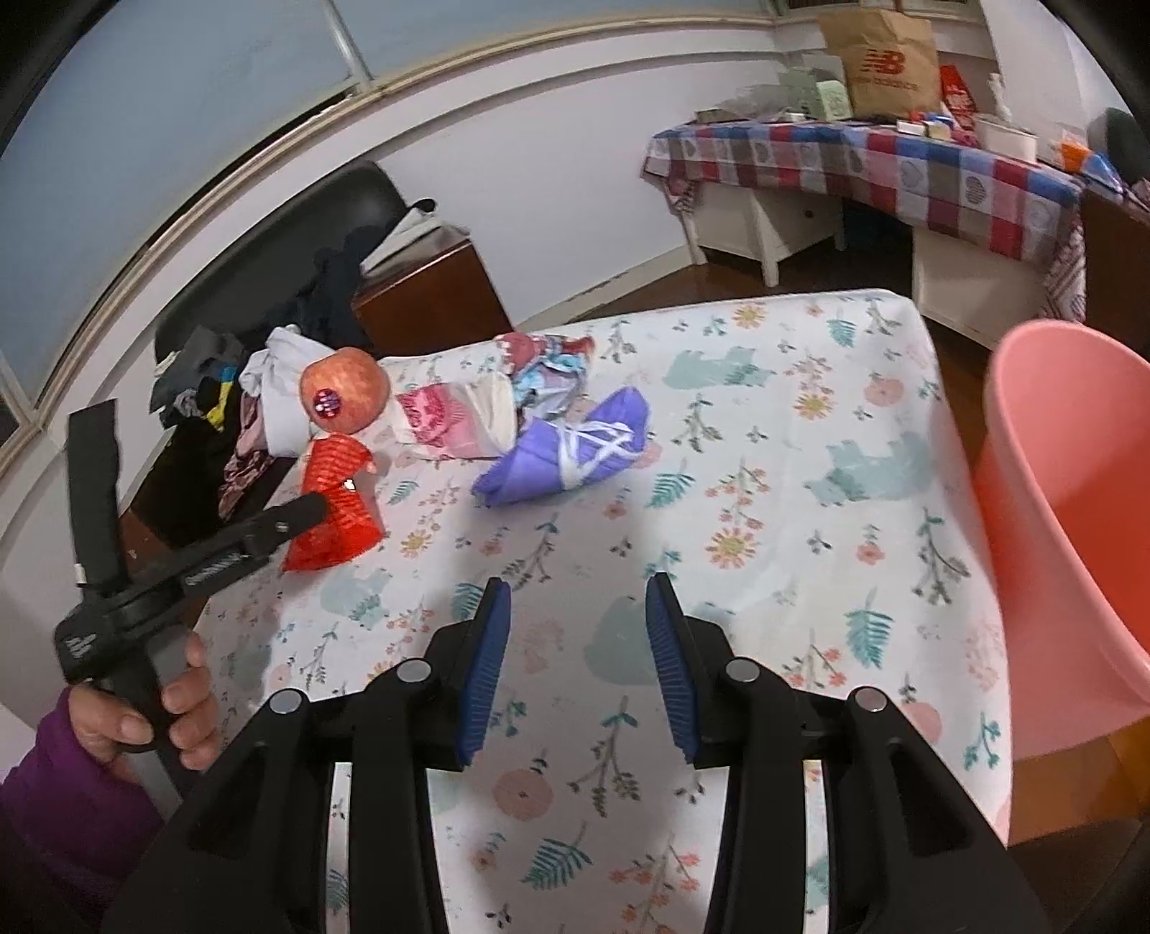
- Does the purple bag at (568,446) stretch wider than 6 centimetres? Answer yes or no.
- No.
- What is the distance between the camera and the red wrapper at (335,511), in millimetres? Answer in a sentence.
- The camera is separated from the red wrapper at (335,511) by 238 millimetres.
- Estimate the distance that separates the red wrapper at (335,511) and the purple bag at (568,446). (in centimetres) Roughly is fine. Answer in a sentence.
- The distance from the red wrapper at (335,511) to the purple bag at (568,446) is 15 centimetres.
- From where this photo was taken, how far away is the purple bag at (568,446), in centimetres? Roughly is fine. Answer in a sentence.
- The purple bag at (568,446) is at a depth of 22 centimetres.
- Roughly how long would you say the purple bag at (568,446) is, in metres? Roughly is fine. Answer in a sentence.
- The object referred to as the purple bag at (568,446) is roughly 0.10 metres long.
